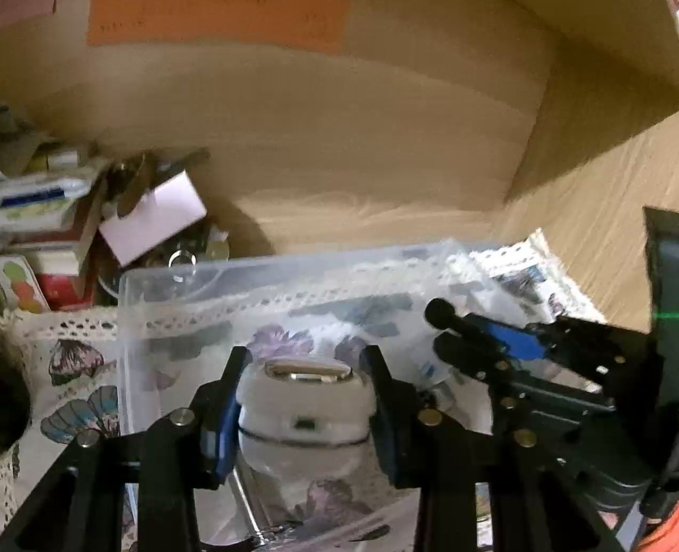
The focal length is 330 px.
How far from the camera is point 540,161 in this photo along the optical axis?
0.38m

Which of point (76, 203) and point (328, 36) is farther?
point (328, 36)

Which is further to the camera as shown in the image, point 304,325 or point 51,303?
point 304,325

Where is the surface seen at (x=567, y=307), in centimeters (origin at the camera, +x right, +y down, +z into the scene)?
(31.0, 4.2, 36.0)

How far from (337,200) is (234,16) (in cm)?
20.7

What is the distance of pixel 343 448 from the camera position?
81mm

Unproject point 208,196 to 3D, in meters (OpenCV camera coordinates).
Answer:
(-0.116, -0.072, 0.269)

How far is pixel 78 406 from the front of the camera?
0.464 ft

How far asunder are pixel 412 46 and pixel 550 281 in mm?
339

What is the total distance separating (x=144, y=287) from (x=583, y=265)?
471 mm

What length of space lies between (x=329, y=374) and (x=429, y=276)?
0.27 metres

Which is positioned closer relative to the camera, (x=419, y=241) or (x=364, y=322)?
(x=364, y=322)

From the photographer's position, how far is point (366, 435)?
84 millimetres

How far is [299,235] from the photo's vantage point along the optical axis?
342mm

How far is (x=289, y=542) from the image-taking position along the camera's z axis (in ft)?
0.43

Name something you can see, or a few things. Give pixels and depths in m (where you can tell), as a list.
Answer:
- white rounded case [302, 417]: 0.081 m
- clear plastic bin [253, 269]

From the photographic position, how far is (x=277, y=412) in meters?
0.08

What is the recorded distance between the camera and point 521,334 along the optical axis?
6.61 inches
